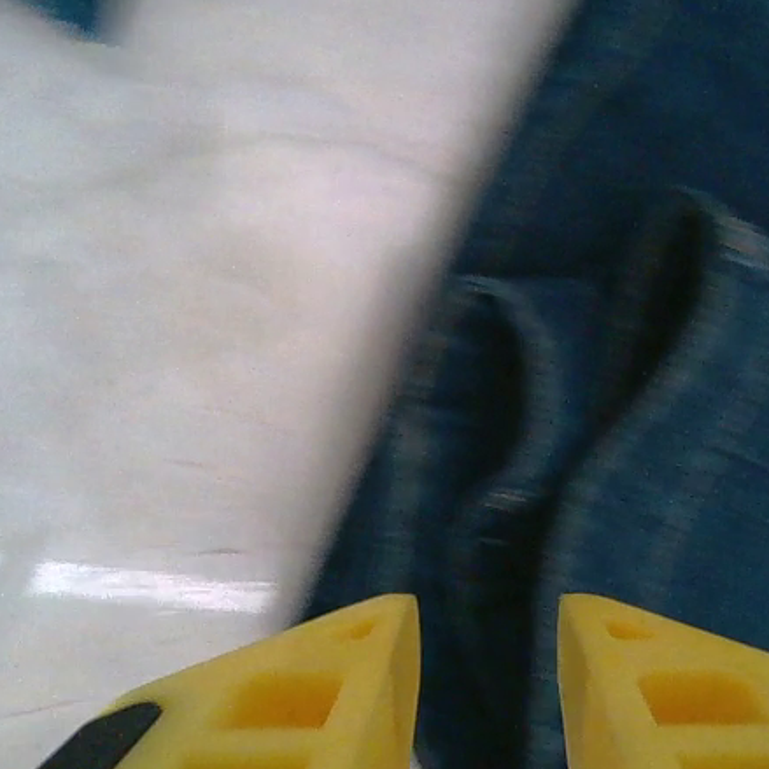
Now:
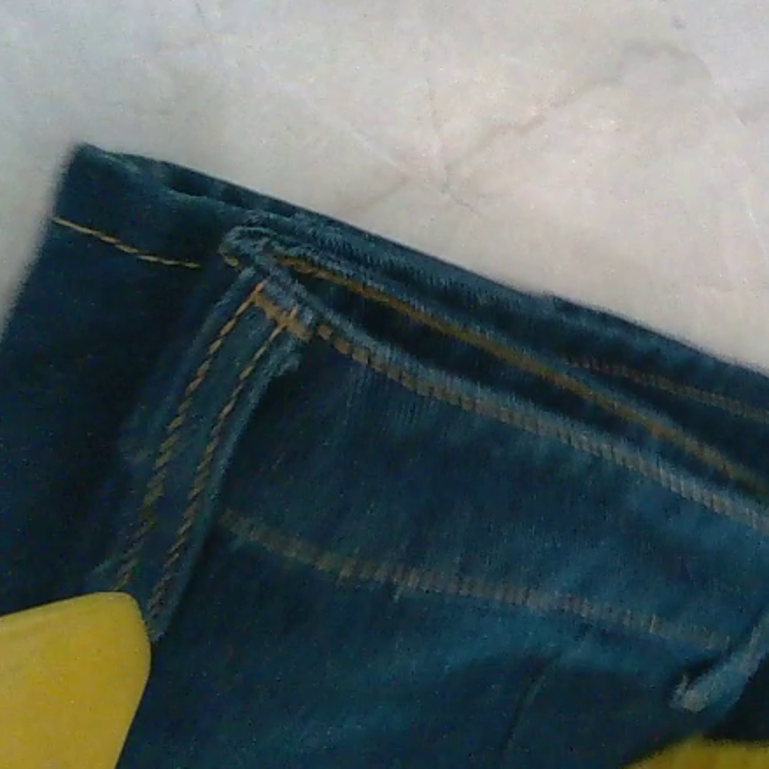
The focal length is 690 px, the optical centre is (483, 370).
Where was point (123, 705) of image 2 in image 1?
on the gripper
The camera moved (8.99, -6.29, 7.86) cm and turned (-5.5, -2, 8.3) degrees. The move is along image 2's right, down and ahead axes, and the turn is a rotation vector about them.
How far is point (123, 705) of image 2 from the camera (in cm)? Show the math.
Same point in image 1: it moves with the camera, so can't triangulate
Depth ≈ 8.8 cm
